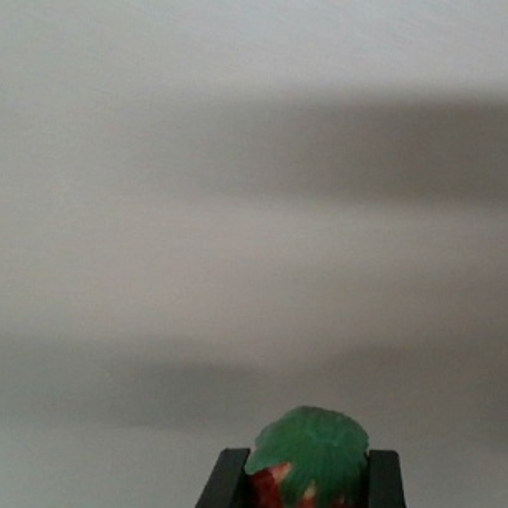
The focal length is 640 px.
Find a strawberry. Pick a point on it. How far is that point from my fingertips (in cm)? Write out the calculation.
Where the fingertips would meet: at (307, 487), depth ≈ 16.4 cm
Strawberry: at (306, 462), depth ≈ 14.4 cm
Forward = object depth - fingertip depth = 14.4 - 16.4 = -2.0 cm
Right of the fingertips ≈ 0.1 cm
Down from the fingertips ≈ -1.4 cm
Total distance = √(forward² + right² + down²) = √((-2.0)² + 0.1² + (-1.4)²) = 2.4 cm
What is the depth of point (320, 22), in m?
0.177
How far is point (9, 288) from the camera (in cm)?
21.3
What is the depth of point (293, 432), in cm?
15.1
